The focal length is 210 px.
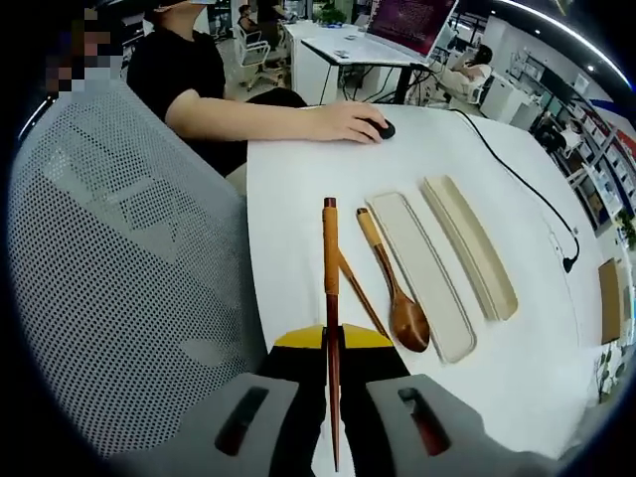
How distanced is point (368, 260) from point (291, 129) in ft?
0.822

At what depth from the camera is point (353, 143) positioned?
1.133 ft

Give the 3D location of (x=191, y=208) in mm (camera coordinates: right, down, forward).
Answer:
(-145, -25, 185)

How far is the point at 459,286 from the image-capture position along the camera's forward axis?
224mm

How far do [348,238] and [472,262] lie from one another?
0.171 metres

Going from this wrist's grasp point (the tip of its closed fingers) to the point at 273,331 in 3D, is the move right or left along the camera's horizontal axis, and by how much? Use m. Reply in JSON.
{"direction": "left", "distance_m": 0.069}

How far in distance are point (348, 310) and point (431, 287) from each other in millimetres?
104

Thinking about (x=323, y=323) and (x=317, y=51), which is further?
(x=317, y=51)

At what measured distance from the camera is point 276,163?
0.313m

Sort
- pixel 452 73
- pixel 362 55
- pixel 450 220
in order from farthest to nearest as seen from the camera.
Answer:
1. pixel 452 73
2. pixel 362 55
3. pixel 450 220

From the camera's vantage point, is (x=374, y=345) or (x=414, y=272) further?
(x=414, y=272)

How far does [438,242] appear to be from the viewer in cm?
25.4

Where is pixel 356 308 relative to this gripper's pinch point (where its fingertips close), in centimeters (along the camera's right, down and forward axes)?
(1.7, 2.6, 8.3)

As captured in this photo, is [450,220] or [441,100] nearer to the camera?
[450,220]

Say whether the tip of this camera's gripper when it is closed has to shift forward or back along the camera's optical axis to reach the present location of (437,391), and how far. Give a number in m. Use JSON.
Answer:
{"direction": "back", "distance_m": 0.080}

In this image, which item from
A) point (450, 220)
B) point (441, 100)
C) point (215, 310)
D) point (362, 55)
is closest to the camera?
point (215, 310)

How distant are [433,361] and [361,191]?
24.0cm

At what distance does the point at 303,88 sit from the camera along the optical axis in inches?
68.15

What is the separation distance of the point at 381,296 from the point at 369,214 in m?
0.105

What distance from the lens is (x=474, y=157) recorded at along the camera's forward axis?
366mm

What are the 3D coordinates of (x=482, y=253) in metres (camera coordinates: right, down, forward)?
(0.212, 0.031, 0.234)

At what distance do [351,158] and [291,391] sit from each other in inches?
12.75

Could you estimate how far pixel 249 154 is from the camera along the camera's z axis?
323mm

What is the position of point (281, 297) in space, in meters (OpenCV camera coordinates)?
(-0.051, 0.070, 0.213)

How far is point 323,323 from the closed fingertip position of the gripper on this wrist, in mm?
86

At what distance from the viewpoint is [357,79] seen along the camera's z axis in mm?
2005

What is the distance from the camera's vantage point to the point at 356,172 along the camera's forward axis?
30.9cm
